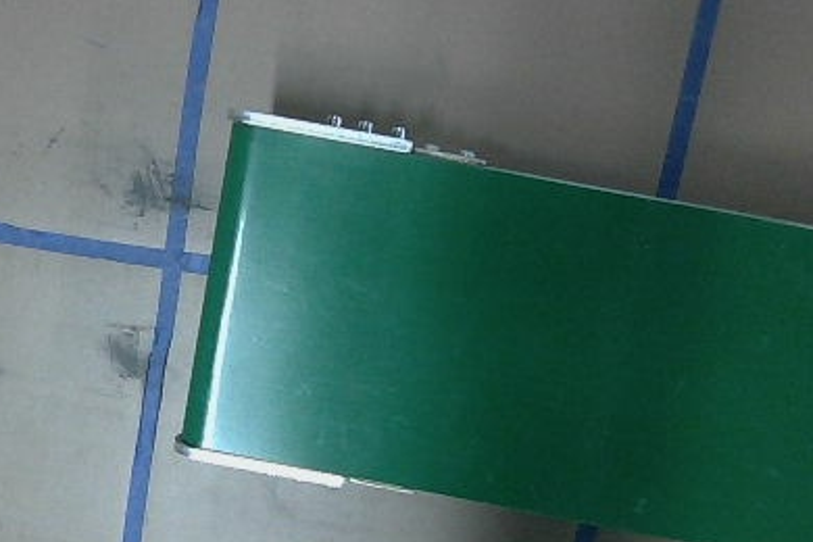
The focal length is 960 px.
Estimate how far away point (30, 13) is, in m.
0.49
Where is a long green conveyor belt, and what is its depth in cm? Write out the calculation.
Location: (574, 363)
Endpoints: (570, 520), (630, 196)
Size in the image = sqrt((630 - 570)^2 + (520 - 196)^2) = 330 px
Real size ≈ 14.6 cm
Distance = focal length * real size / size in the image = 960 * 14.6 / 330 = 42.5 cm
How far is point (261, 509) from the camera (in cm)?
52.1
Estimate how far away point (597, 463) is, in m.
0.43
